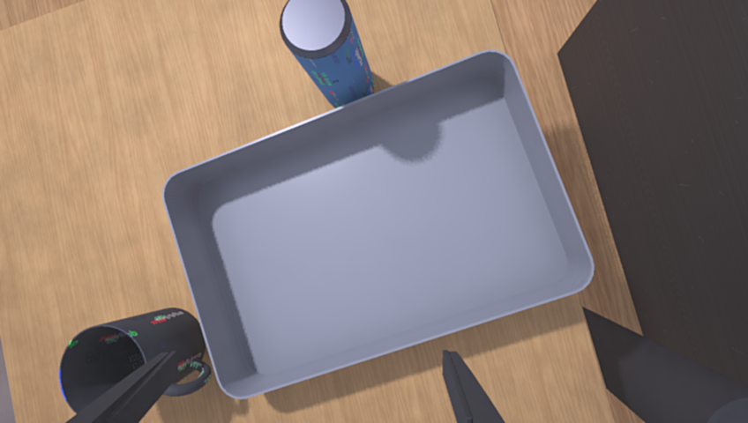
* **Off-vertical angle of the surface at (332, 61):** 0°
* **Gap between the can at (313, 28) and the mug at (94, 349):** 263 mm
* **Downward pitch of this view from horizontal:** 82°
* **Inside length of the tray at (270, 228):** 335 mm
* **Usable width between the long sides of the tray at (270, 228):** 213 mm
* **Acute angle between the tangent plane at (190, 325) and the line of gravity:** 2°
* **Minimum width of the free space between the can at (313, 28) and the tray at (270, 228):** 11 mm
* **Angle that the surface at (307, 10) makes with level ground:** 0°
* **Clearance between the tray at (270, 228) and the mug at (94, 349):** 17 mm
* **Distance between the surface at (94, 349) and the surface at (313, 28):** 350 mm
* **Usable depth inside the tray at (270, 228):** 55 mm
